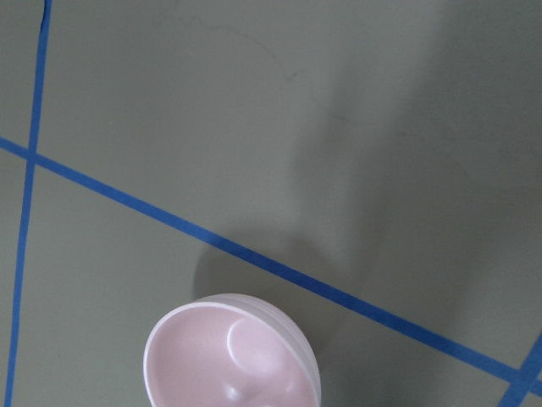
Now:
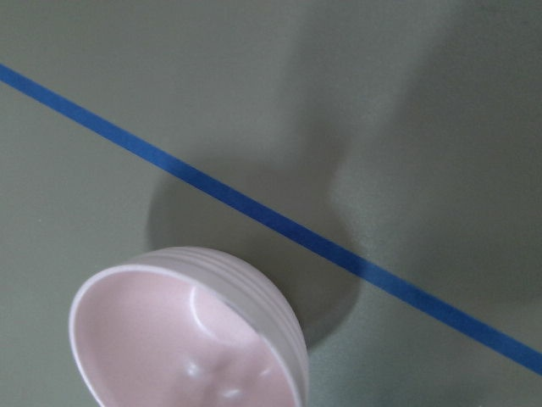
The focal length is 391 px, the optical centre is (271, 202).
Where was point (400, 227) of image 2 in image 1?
[373, 270]
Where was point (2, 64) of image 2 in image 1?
[91, 176]
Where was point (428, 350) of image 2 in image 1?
[407, 363]
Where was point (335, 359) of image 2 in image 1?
[340, 380]
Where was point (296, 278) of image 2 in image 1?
[306, 316]
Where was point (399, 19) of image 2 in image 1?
[353, 140]
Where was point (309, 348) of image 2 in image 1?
[320, 374]
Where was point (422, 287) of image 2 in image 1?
[394, 313]
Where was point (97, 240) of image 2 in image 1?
[153, 301]
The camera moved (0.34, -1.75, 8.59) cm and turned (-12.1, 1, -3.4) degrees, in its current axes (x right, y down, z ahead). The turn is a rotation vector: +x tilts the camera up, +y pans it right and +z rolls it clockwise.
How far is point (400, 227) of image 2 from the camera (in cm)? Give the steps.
Same point in image 1: (373, 270)
Lens distortion: small
With the camera's turn undone = (373, 270) rotated by (12.1, -1, 3.4) degrees = (363, 192)
Parallax in x = 363 - 400 = -37 px
Pixels from centre = 363 - 271 = 92 px
Depth = (focal length * move right - pixels from centre * move ahead) / parallax = (391 * 0.34 - 92 * 8.59) / (-37) = (132.94 - 790.28) / (-37) = -657.34 / (-37) = 17.8 cm
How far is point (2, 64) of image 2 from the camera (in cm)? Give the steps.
Same point in image 1: (91, 176)
Lens distortion: small
With the camera's turn undone = (91, 176) rotated by (12.1, -1, 3.4) degrees = (80, 78)
Parallax in x = 80 - 2 = 78 px
Pixels from centre = 80 - 271 = -191 px
Depth = (focal length * move right - pixels from centre * move ahead) / parallax = (391 * 0.34 - (-191) * 8.59) / 78 = (132.94 - (-1640.69)) / 78 = 1773.63 / 78 = 22.7 cm
